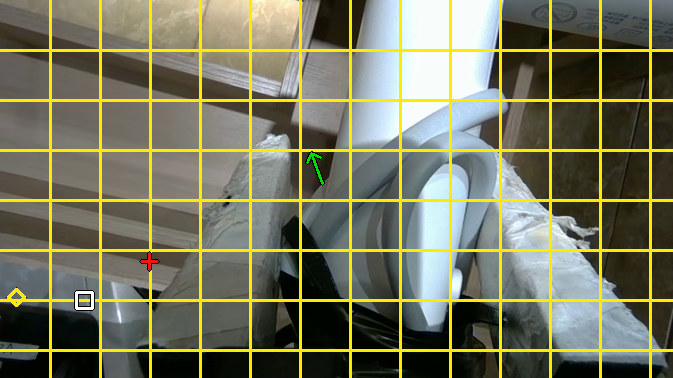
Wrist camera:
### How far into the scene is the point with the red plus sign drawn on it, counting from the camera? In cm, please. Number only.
43.6

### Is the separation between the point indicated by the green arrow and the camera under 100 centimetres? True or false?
True.

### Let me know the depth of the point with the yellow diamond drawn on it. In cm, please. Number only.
49.2

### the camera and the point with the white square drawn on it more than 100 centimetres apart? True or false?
False.

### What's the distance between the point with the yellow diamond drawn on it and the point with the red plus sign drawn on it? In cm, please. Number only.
19.4

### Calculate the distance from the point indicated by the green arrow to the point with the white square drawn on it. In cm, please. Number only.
32.9

